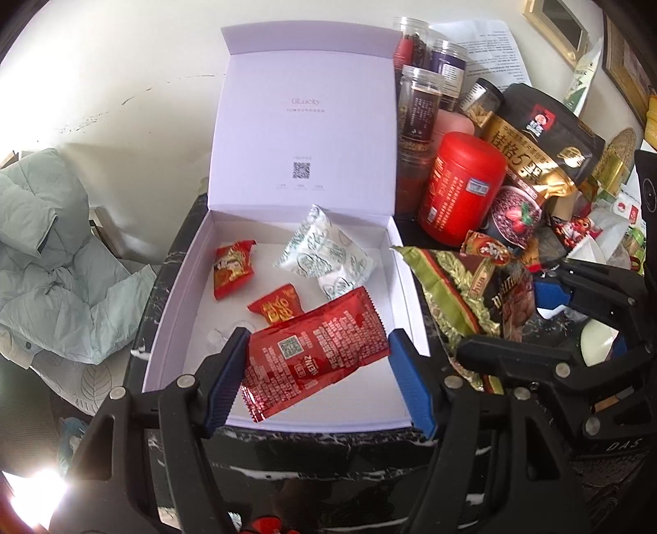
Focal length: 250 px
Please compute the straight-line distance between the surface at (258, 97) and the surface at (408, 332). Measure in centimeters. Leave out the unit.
31.5
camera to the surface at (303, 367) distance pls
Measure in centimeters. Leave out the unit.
10.2
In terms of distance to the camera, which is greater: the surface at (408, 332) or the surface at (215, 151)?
surface at (215, 151)
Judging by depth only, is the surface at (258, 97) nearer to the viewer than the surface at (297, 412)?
No.
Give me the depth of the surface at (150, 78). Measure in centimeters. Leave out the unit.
31.0
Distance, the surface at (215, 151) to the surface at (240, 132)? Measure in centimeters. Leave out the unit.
3.8
